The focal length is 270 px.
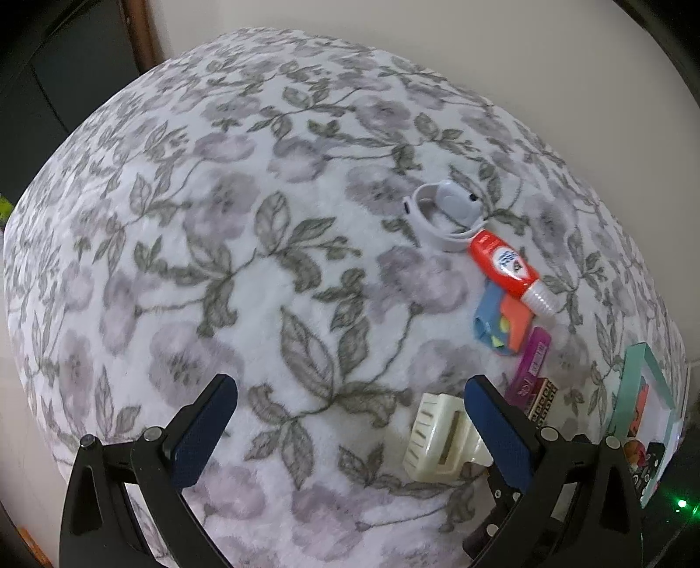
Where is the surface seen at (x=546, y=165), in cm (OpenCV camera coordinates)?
(26.0, -17.7, 24.8)

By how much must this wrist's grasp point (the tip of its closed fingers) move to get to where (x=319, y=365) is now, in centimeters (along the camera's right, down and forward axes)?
(-1.8, 0.4, 2.8)

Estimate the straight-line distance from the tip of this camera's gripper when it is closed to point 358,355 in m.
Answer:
0.033

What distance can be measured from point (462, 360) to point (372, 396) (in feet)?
0.215

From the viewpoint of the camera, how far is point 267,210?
7.29 inches

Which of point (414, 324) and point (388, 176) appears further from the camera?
point (388, 176)

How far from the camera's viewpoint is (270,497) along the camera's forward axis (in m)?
0.130

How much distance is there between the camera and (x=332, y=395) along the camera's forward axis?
0.154 meters

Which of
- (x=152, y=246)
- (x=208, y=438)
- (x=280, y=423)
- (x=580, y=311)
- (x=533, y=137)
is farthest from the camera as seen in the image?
(x=533, y=137)

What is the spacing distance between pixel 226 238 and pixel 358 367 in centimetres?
12.8

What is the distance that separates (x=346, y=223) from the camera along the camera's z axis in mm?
188

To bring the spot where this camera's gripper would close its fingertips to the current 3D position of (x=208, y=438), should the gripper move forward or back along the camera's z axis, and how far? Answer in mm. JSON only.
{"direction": "back", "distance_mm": 54}

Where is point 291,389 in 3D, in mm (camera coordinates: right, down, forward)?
(-34, 54, 153)

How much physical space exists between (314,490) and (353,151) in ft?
0.860

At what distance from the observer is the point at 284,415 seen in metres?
0.147

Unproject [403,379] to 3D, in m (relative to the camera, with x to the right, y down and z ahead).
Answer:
(0.034, 0.049, 0.161)

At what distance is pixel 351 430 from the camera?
0.149 meters

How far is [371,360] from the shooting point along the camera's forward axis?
162 mm

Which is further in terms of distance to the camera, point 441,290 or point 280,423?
point 441,290

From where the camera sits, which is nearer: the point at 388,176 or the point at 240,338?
the point at 240,338

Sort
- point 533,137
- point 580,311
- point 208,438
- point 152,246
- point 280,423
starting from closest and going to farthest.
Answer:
1. point 208,438
2. point 280,423
3. point 152,246
4. point 580,311
5. point 533,137

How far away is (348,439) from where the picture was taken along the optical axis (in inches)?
5.78

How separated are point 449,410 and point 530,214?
0.210m

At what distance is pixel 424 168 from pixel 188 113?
0.920ft

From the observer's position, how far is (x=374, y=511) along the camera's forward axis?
13.3 cm

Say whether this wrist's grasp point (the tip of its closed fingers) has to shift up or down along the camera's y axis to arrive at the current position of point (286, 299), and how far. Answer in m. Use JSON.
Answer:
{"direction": "up", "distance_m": 0.035}

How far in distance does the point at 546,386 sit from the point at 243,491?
0.222 metres
